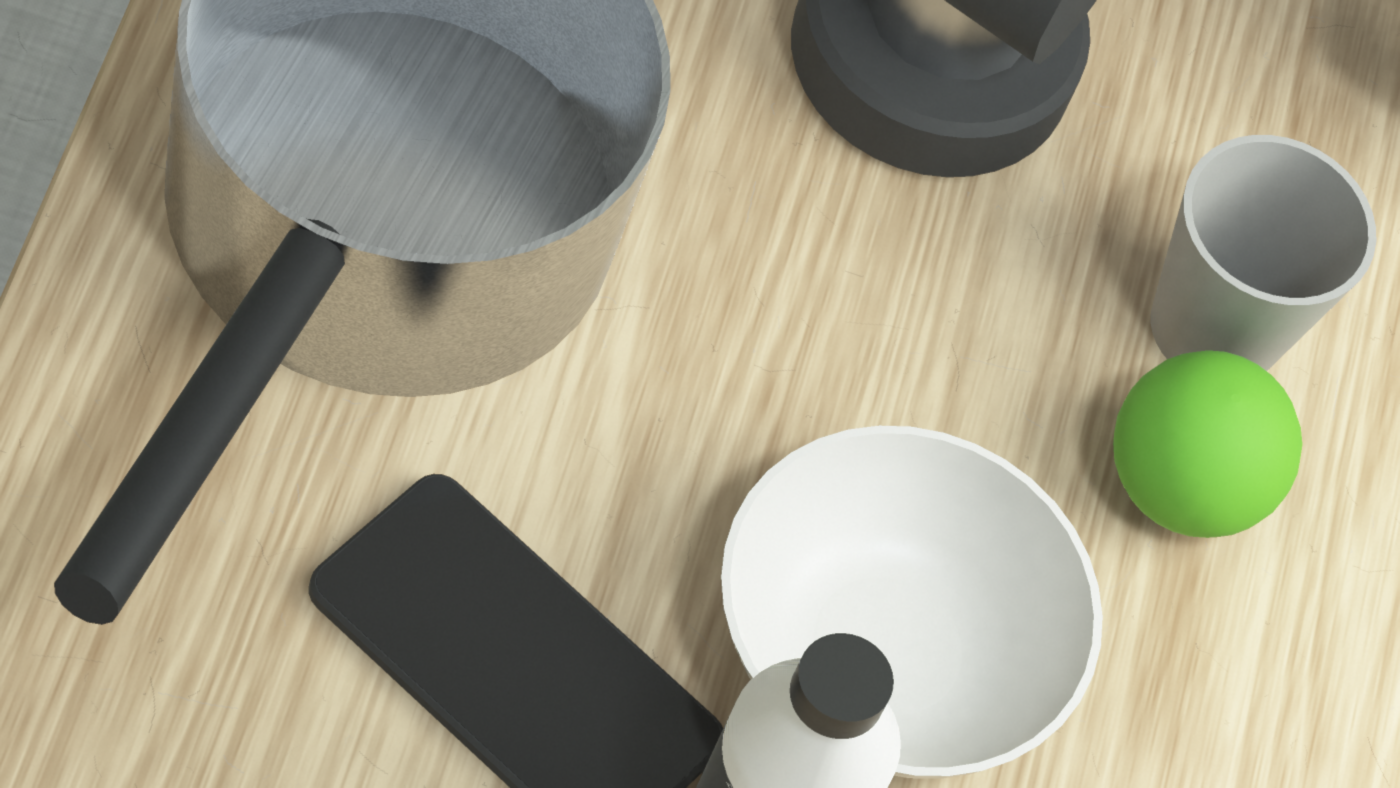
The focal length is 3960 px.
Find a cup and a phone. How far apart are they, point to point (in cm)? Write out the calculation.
Cup: pixel (1266, 243), depth ≈ 146.5 cm
Phone: pixel (508, 650), depth ≈ 134.5 cm
Gap in the image plane ≈ 31.0 cm
Depth gap = 146.5 - 134.5 = 12.0 cm
Straight-line distance = sqrt(gap in the image plane^2 + depth gap^2) = sqrt(31.0^2 + 12.0^2) = 33.2 cm
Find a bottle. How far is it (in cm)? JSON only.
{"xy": [812, 722], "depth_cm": 121.2}
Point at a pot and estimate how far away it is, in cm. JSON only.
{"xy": [391, 172], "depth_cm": 143.6}
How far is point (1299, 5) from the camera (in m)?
1.559
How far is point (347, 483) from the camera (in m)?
1.374
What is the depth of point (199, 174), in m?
1.344
